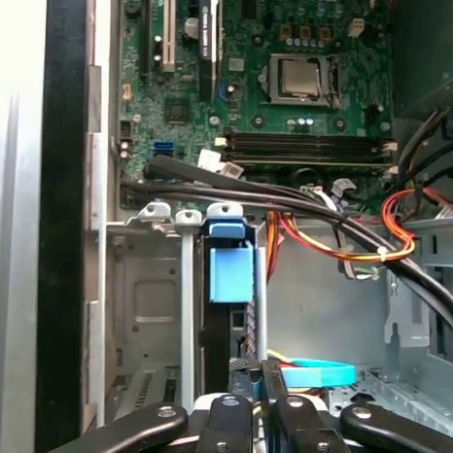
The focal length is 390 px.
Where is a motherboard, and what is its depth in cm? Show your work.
Position in the image: (265, 76)
Opposite edges: (121, 78), (390, 88)
Apparent size = √((390 - 121)² + (88 - 78)²) = 269 px
True size ≈ 24.4 cm
Distance = focal length · true size / apparent size = 390 · 24.4 / 269 = 35.4 cm
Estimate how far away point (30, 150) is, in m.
0.334
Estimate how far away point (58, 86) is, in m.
0.167
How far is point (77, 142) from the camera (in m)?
0.167
